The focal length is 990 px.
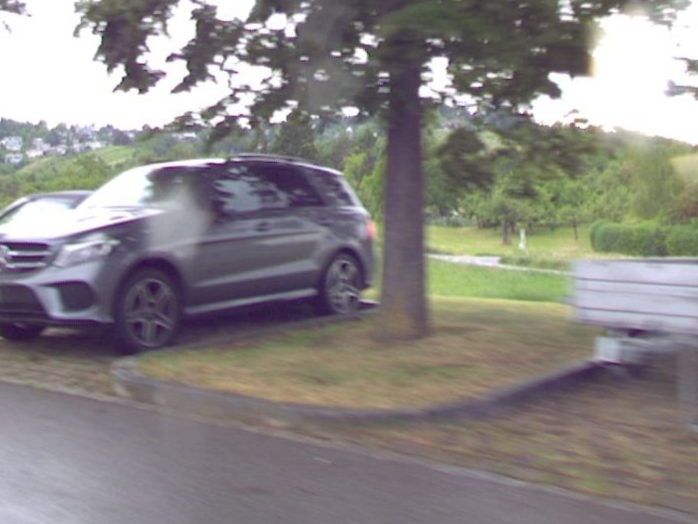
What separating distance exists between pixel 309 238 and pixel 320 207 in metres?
0.46

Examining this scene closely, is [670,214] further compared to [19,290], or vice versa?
[670,214]

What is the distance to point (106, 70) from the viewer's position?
11102mm

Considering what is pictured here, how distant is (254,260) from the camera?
373 inches

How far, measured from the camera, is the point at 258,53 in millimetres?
10557

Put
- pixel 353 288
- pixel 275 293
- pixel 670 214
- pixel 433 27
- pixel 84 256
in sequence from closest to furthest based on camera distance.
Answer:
pixel 433 27 → pixel 84 256 → pixel 275 293 → pixel 353 288 → pixel 670 214

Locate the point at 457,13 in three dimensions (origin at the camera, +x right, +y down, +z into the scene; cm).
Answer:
(67, -150, 615)

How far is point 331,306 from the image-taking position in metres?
10.5

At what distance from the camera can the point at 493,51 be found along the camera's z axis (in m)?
6.62

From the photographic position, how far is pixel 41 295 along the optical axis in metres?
7.94

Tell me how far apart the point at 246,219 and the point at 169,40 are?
257 cm

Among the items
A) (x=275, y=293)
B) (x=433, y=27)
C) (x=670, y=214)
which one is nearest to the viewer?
(x=433, y=27)

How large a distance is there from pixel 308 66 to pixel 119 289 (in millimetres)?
3167

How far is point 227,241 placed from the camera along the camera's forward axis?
9193mm

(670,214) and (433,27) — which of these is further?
(670,214)

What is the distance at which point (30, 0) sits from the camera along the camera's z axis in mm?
8107

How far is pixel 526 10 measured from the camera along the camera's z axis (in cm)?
772

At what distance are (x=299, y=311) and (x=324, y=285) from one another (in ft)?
3.24

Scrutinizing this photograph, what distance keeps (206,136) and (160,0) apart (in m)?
1.42

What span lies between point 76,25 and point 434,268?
16.1 feet

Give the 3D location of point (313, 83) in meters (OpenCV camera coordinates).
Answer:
(-0.36, -1.74, 9.91)

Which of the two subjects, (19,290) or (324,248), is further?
(324,248)

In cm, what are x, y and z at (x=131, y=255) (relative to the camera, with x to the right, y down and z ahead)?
(-180, -6, 810)
